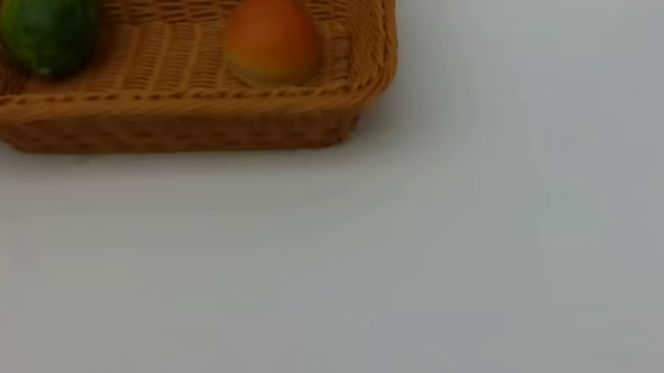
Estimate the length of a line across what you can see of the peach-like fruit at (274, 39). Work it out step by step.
Real size ≈ 6.8 cm
Opposite edges: (225, 39), (322, 39)
Apparent size = 322 - 225 = 97 px
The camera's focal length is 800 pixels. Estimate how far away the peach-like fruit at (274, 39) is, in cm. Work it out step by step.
Distance = focal length · real size / apparent size = 800 · 6.8 / 97 = 56.1 cm
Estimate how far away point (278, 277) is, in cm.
46.8
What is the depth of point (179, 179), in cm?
52.8
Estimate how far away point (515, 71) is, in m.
0.597
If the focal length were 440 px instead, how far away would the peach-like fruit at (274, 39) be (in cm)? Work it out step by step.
Distance = focal length · real size / apparent size = 440 · 6.8 / 97 = 30.8 cm
